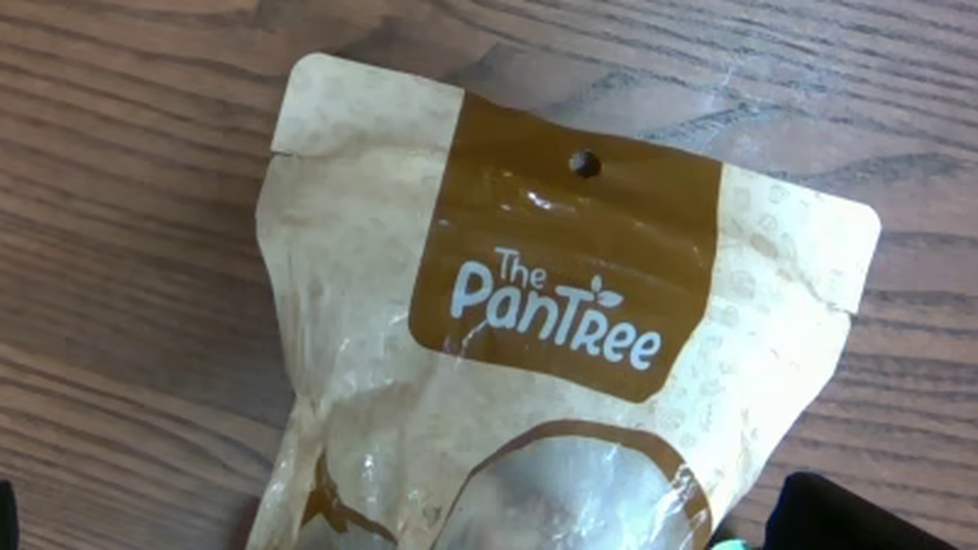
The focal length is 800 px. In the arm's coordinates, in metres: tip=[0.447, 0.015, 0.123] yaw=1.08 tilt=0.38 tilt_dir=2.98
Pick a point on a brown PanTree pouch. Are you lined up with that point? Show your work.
Brown PanTree pouch: pixel (566, 297)
Spot straight below the gripper: (425, 343)
Offset right in the image: about 0.031 m
Offset up in the image: about 0.011 m
Image right, in the arm's axes = (cos(yaw), sin(yaw)) = (cos(1.08), sin(1.08)) = (0.471, 0.882)
Image up, in the arm's axes = (-sin(yaw), cos(yaw)) = (-0.882, 0.471)
Move = offset right * image right + offset up * image up = 0.031 * (0.471, 0.882) + 0.011 * (-0.882, 0.471) = (0.005, 0.033) m
Goal = tip + move = (0.447, 0.015) + (0.005, 0.033) = (0.452, 0.048) m
Distance to move = sqrt(0.005^2 + 0.033^2) = 0.033 m
Lined up (within 0.02 m)? 0.033 >= 0.02, so no
